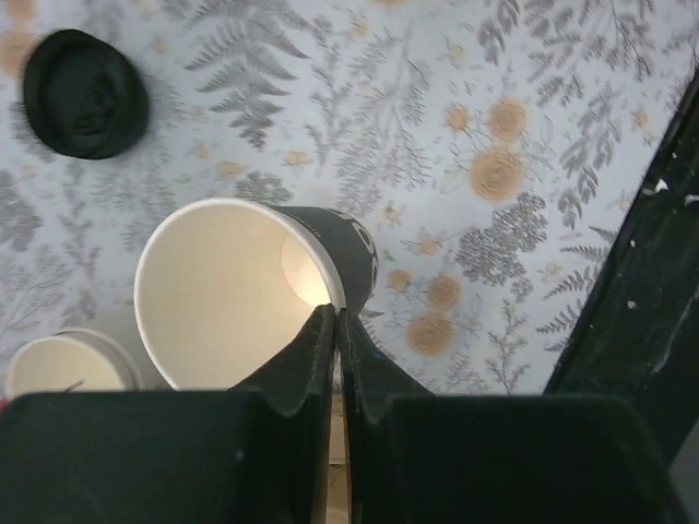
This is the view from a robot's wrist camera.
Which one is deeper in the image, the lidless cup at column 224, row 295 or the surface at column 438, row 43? Farther: the surface at column 438, row 43
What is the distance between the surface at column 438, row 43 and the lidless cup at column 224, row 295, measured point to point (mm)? Roughly 254 mm in a straight line.
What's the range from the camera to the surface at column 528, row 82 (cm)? Roughly 32.1 cm.
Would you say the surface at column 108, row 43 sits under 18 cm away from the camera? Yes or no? No.
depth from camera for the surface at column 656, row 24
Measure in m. I'd estimate 0.303 m.
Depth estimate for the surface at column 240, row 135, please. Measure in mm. Close to 356 mm.
